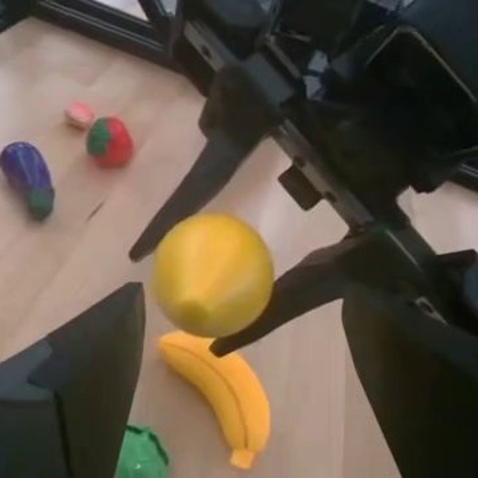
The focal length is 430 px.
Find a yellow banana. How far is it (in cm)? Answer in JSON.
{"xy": [223, 389], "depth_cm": 27.4}
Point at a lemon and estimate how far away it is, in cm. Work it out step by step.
Position in the image: (213, 276)
Opposite edges: (212, 213), (212, 337)
Size in pixels = 337 − 213 = 124 px
Real size ≈ 4.2 cm
Depth = focal length × real size ÷ size in pixels = 430 × 4.2 ÷ 124 = 14.6 cm
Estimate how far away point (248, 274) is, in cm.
14.0
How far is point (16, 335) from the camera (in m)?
0.288
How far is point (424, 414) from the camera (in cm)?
7.3
